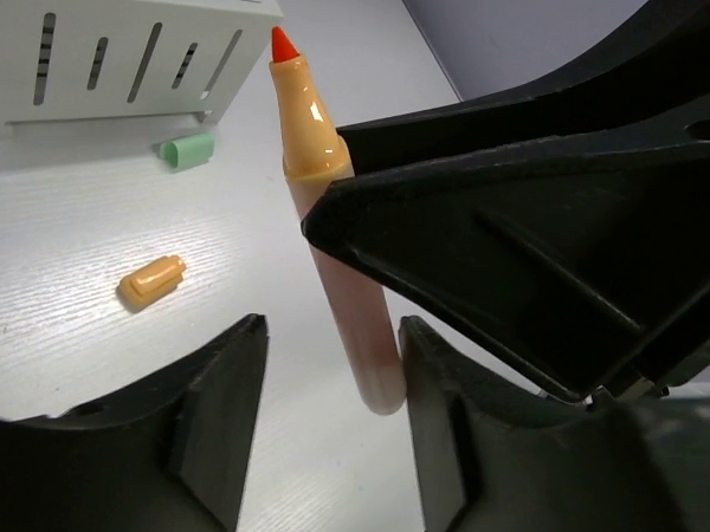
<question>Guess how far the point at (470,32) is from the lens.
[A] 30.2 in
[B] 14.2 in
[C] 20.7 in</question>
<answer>A</answer>
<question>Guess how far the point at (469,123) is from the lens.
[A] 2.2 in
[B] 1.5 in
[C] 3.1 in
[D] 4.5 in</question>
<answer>D</answer>
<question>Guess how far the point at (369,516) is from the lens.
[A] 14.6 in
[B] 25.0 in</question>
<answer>A</answer>
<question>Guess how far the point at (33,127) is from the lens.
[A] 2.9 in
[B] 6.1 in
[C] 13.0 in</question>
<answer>C</answer>
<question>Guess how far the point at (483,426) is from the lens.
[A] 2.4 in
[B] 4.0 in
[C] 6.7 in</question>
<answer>A</answer>
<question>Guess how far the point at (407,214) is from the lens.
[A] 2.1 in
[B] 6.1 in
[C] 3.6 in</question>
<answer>C</answer>
